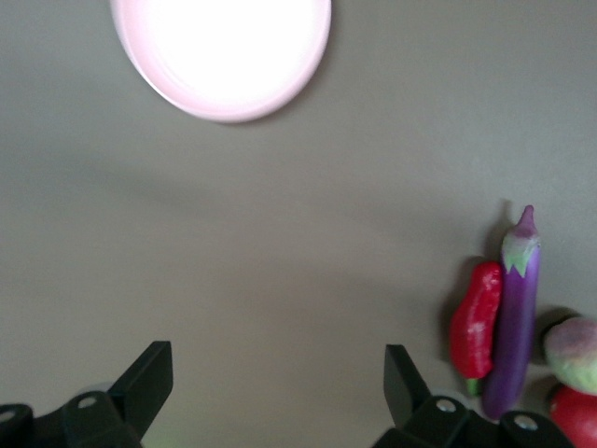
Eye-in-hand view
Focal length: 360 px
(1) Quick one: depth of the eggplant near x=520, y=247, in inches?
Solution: Somewhere near 14.3 inches.
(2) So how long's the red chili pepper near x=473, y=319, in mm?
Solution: It's 134 millimetres long.
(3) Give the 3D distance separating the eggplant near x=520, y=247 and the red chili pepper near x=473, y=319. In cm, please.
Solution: Around 9.1 centimetres, point to point.
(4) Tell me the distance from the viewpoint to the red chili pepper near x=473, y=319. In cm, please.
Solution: Depth: 39.0 centimetres.
